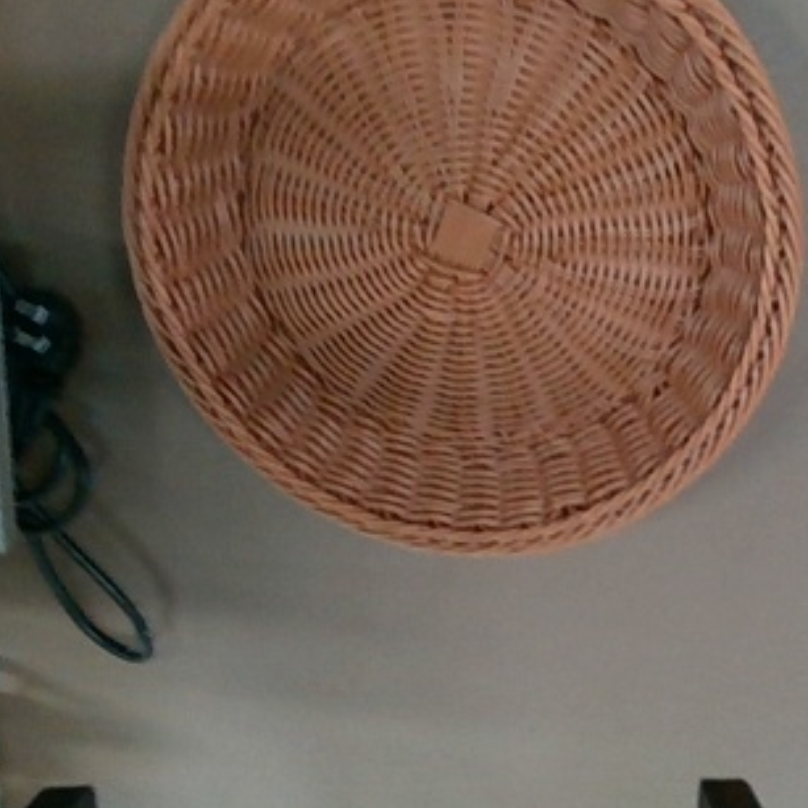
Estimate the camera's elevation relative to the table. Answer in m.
0.478
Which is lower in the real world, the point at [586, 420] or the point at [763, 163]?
point at [586, 420]
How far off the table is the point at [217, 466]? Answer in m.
0.000
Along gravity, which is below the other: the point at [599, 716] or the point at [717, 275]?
point at [599, 716]
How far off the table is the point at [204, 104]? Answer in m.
0.037
